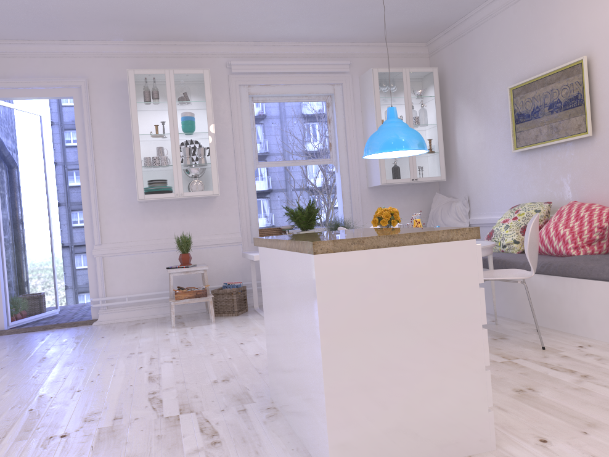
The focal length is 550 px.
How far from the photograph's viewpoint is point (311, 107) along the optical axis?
648 cm

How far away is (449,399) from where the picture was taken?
2013 mm

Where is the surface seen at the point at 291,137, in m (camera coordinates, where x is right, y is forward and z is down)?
(-0.16, 6.41, -1.07)

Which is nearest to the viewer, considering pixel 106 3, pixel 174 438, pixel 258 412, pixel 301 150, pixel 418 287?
pixel 418 287

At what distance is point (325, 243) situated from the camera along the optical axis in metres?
1.89

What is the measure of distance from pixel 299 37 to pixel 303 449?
488 centimetres

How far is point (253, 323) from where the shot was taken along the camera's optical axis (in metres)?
5.04

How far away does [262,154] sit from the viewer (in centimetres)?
632

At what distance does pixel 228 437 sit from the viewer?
238cm

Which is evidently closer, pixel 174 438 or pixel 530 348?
pixel 174 438

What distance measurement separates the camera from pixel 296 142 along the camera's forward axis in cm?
642

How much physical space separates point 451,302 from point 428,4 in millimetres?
4243

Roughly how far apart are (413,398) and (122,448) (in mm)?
1284

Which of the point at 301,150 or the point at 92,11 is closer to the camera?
the point at 92,11

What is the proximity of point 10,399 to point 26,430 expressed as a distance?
0.66 meters

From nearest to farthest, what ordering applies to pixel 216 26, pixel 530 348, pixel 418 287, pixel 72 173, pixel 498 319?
pixel 418 287
pixel 530 348
pixel 498 319
pixel 216 26
pixel 72 173

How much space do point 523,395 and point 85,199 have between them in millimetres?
4684

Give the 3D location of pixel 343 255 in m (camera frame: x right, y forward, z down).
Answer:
(0.13, 1.90, 0.09)

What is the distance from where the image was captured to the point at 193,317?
564 cm

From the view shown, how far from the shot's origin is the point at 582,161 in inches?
177

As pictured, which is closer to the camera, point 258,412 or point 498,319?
point 258,412

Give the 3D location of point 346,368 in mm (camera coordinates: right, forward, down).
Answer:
(147, 1907, 488)

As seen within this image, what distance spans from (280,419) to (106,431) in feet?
2.70
